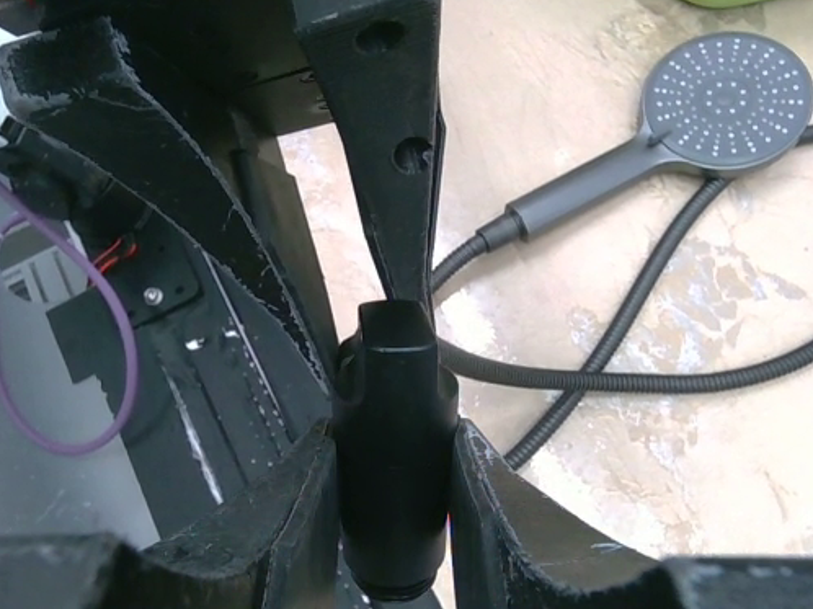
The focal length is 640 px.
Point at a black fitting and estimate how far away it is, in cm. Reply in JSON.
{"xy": [397, 417], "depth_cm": 11.9}
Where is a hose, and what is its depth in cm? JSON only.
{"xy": [681, 379], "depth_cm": 44.1}
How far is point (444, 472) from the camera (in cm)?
13.0
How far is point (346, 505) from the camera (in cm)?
13.2
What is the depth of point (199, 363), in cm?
47.5
